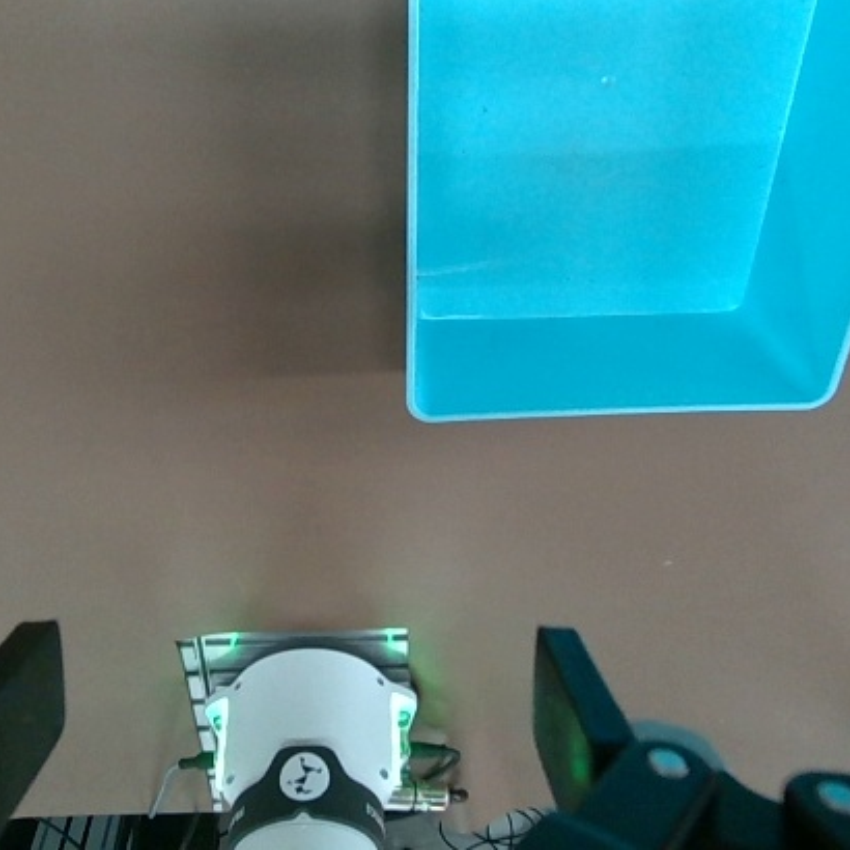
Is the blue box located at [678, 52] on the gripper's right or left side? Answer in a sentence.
To center on the blue box located at [678, 52], the arm must translate right.
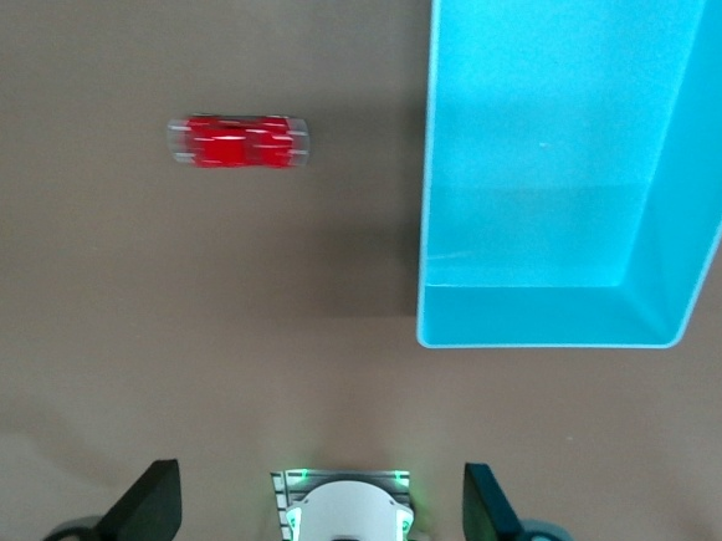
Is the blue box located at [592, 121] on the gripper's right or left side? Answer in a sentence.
To center on the blue box located at [592, 121], the arm must translate right.
